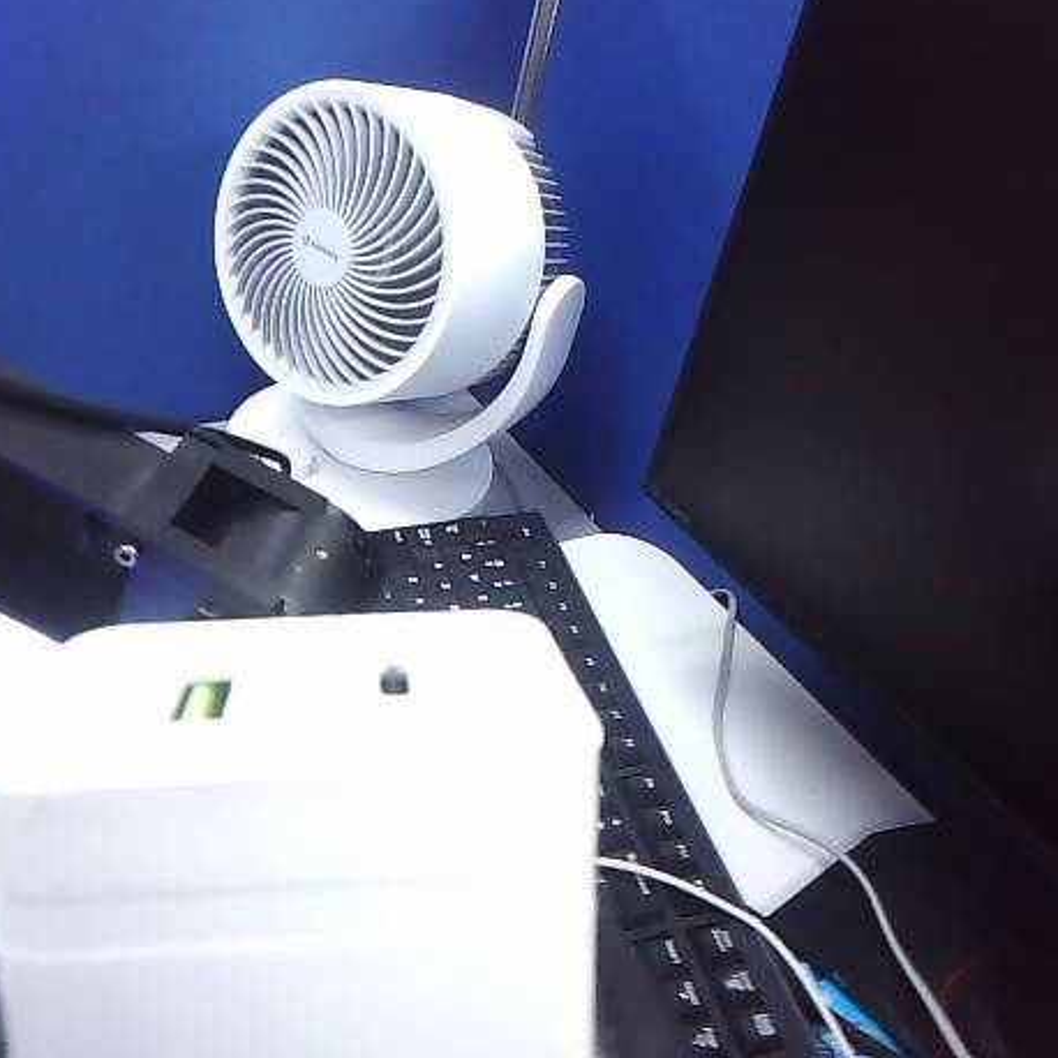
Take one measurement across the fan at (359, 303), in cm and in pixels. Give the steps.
True span ≈ 23.4 cm
Edges: (225, 303), (580, 303)
Span in the image = 580 - 225 = 355 px
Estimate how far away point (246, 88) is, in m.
0.732
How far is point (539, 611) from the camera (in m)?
0.636
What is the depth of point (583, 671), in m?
0.600
